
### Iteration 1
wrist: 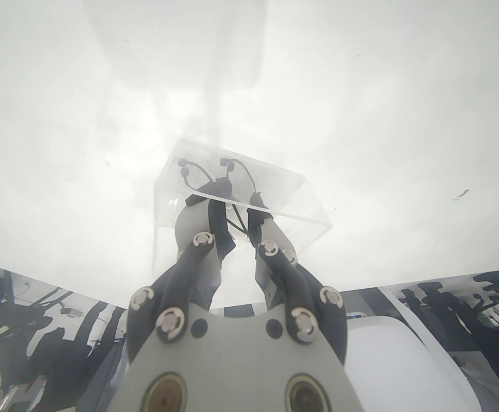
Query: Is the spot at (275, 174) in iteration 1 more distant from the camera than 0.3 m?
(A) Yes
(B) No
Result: (B)

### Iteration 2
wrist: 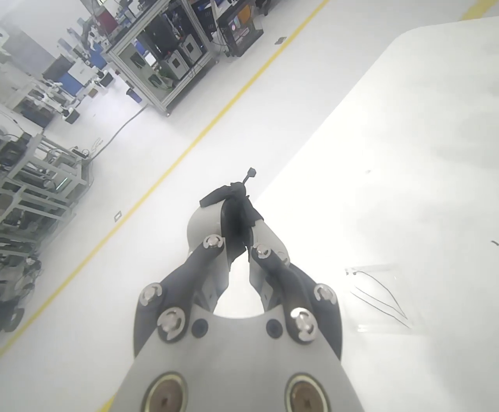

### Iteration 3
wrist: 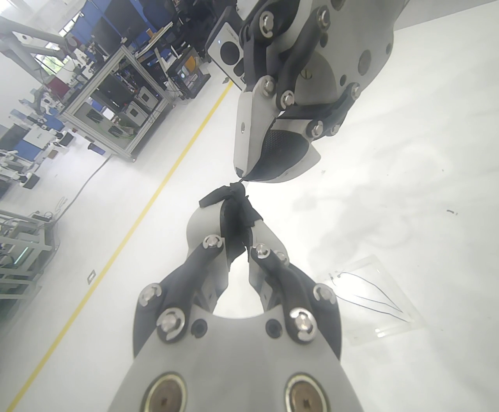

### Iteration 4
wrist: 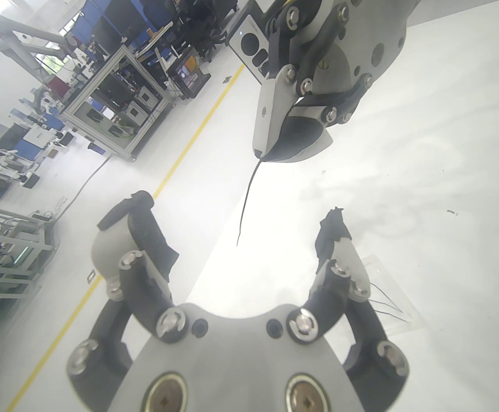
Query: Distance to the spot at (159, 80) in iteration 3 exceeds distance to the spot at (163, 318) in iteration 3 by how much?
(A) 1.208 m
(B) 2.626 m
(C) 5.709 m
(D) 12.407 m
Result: (B)
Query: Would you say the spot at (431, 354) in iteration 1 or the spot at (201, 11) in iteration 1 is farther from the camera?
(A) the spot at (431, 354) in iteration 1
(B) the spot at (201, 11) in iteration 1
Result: (A)
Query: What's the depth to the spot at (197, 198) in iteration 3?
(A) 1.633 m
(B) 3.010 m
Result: (A)
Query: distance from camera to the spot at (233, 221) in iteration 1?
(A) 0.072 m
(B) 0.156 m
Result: (B)
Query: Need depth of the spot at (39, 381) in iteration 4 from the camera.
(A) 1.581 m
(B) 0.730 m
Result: (A)
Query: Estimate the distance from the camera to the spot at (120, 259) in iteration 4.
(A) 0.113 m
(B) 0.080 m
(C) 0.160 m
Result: (B)
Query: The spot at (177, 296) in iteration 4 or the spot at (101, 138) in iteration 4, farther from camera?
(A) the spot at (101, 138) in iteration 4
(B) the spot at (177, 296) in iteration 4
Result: (A)
